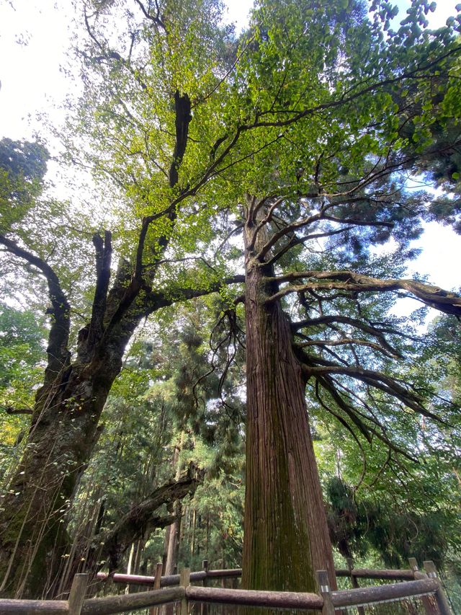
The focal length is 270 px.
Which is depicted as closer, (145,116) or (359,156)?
(359,156)

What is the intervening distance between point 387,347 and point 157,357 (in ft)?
27.6

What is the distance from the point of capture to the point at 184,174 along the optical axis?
12.9ft

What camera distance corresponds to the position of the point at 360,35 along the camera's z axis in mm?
2297

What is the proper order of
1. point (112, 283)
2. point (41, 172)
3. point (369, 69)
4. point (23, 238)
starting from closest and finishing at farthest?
point (369, 69), point (23, 238), point (112, 283), point (41, 172)

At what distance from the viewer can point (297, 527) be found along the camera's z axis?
1.90 meters

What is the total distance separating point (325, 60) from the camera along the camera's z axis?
2654mm

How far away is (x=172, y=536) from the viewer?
7.97m

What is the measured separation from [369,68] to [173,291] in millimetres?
3913

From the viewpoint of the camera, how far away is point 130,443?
280 inches

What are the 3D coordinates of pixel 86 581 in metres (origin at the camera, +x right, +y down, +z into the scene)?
(-0.62, 1.18, 1.17)

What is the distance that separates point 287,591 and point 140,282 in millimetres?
3208

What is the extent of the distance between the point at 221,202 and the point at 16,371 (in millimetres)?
6259

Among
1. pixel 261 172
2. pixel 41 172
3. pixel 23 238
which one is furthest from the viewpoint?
pixel 41 172

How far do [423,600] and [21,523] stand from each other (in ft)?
11.3

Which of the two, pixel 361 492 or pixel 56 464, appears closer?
pixel 56 464

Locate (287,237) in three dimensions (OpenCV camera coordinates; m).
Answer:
(1.23, -1.50, 5.80)

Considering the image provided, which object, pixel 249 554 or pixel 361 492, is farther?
pixel 361 492

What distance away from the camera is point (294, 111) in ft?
8.89

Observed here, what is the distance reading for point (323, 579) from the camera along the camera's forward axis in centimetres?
142

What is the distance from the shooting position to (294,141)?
10.7 feet

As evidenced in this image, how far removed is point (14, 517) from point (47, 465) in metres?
0.44

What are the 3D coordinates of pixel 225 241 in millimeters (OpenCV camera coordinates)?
(-118, -1433, 5910)
